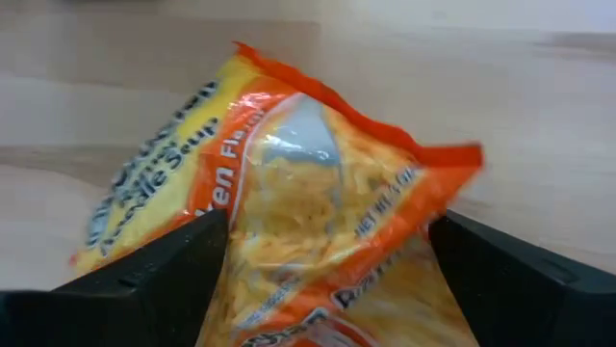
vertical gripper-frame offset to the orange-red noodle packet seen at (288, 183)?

Looks like 19 millimetres up.

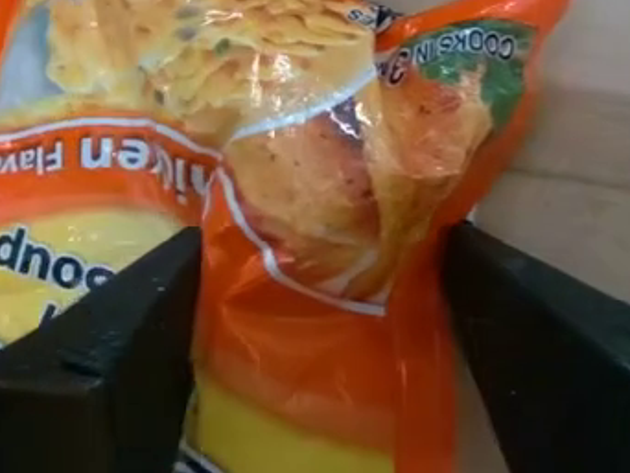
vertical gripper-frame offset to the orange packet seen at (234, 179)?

Looks like 20 millimetres up.

